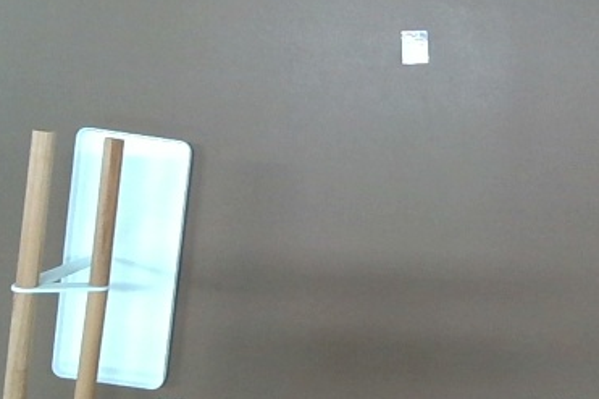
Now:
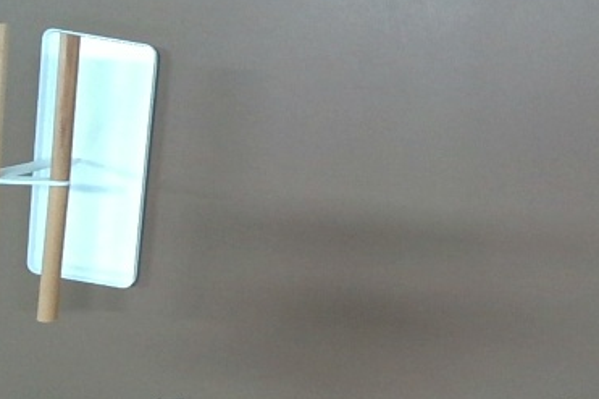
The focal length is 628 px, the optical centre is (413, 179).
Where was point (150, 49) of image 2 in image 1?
[185, 145]
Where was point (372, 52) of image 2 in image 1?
[406, 144]
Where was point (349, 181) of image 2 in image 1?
[385, 272]
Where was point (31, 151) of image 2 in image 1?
[61, 252]
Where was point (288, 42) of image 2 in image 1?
[323, 136]
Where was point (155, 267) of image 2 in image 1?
[186, 365]
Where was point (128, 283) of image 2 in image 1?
[158, 383]
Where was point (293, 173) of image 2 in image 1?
[328, 266]
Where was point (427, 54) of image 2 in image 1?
[460, 144]
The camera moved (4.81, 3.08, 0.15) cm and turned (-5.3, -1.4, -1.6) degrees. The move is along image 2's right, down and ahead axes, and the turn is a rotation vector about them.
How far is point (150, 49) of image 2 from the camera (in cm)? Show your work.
In image 1: (185, 145)
Lens distortion: small
With the camera's turn undone = (185, 145) rotated by (5.3, 1.4, 1.6) degrees = (202, 81)
Disparity in x = 202 − 150 = 52 px
Pixels from centre = 202 − 413 = -211 px
Depth = (focal length × move right − pixels from centre × move ahead) / disparity = (628 × 4.81 − (-211) × 0.15) / 52 = (3020.68 − (-31.65)) / 52 = 3052.33 / 52 = 58.7 cm
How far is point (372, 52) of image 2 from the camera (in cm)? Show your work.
In image 1: (406, 144)
Lens distortion: small
With the camera's turn undone = (406, 144) rotated by (5.3, 1.4, 1.6) degrees = (423, 85)
Disparity in x = 423 − 372 = 51 px
Pixels from centre = 423 − 413 = 10 px
Depth = (focal length × move right − pixels from centre × move ahead) / disparity = (628 × 4.81 − 10 × 0.15) / 51 = (3020.68 − 1.5) / 51 = 3019.18 / 51 = 59.2 cm
